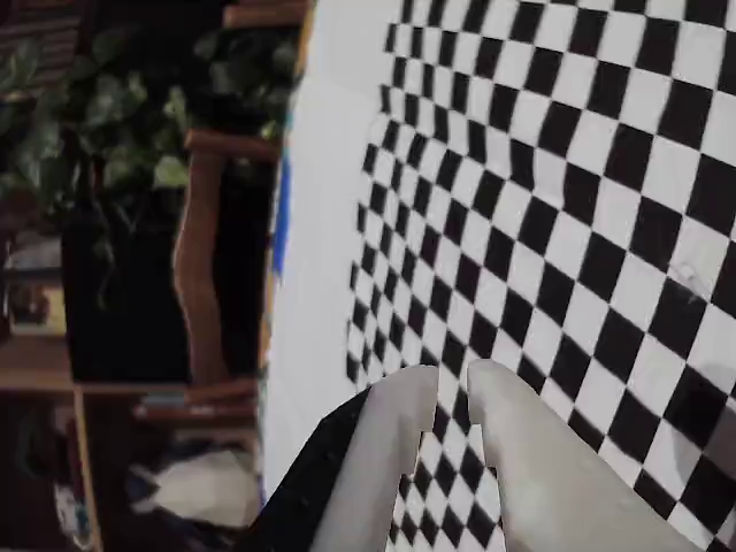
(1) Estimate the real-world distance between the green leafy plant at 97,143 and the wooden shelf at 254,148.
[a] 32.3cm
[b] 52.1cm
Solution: [a] 32.3cm
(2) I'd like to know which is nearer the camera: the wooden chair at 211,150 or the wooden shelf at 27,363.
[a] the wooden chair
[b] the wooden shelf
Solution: [a] the wooden chair
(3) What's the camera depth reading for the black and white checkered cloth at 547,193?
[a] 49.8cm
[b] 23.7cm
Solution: [b] 23.7cm
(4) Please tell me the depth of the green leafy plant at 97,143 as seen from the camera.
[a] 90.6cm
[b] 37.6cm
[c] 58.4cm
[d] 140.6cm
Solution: [a] 90.6cm
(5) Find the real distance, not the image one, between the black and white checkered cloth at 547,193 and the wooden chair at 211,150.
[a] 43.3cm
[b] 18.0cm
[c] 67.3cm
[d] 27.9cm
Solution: [c] 67.3cm
